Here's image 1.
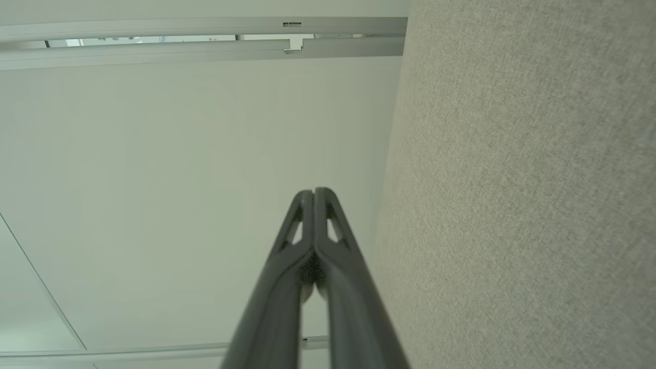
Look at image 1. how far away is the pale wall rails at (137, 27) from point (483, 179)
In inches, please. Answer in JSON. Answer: {"result_in": 26.9}
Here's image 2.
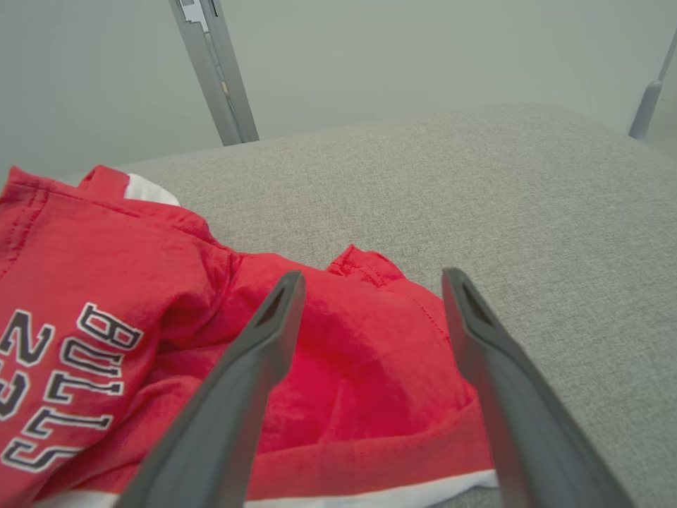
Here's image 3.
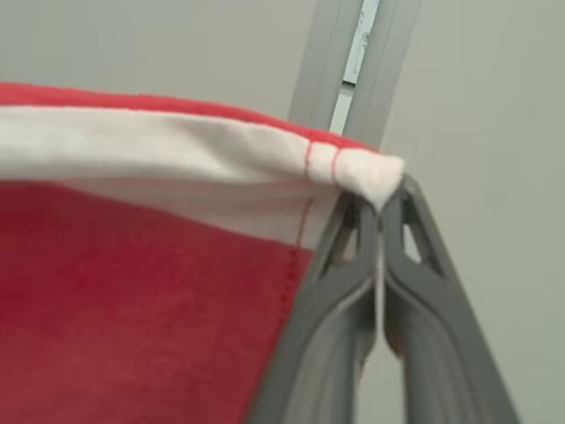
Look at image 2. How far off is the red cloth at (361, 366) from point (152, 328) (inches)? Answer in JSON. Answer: {"result_in": 3.6}
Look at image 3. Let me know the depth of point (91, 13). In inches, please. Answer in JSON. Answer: {"result_in": 20.3}
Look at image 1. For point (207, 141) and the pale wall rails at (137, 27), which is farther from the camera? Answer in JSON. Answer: {"result": "point (207, 141)"}
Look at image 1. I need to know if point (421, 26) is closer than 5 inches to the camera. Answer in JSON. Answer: {"result": false}
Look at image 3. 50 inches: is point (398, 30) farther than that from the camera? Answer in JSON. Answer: {"result": false}
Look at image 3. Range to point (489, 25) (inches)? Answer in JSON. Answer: {"result_in": 18.2}
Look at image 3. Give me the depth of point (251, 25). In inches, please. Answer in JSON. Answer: {"result_in": 19.6}
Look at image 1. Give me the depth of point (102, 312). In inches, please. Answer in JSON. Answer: {"result_in": 40.5}
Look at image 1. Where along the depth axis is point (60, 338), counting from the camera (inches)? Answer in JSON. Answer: {"result_in": 41.0}
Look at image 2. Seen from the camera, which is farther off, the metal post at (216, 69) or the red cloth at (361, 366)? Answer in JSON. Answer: {"result": "metal post"}
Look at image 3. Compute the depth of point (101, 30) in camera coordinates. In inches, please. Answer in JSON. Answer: {"result_in": 20.3}
